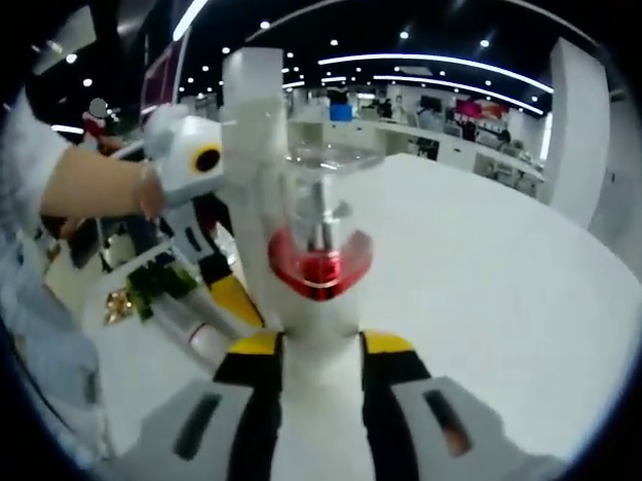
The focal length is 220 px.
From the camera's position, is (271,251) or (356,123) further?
(356,123)

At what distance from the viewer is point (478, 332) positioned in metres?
0.173

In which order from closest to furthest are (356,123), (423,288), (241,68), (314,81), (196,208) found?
(196,208), (423,288), (356,123), (241,68), (314,81)

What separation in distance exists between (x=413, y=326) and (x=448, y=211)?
12.53 inches

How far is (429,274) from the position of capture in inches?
9.99

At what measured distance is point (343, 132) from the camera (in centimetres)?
253.0

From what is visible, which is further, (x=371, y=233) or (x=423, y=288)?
(x=371, y=233)

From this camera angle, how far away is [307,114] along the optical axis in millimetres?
3014

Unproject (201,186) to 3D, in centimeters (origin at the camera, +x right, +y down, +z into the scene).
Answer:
(-10.5, -4.7, 16.5)

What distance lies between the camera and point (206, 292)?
0.759 ft

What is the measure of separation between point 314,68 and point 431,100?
2.883 metres

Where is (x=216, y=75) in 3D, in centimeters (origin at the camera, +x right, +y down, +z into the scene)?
(-227.3, -356.3, 321.5)

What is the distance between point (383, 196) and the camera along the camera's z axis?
457mm

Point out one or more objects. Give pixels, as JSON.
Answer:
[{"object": "clear-capped pump bottle", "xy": [315, 250]}]

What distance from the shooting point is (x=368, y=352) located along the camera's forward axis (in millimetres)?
84

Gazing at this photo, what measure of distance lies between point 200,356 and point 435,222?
1.360 feet

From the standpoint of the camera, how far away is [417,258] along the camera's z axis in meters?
0.282

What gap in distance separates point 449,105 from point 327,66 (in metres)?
3.044
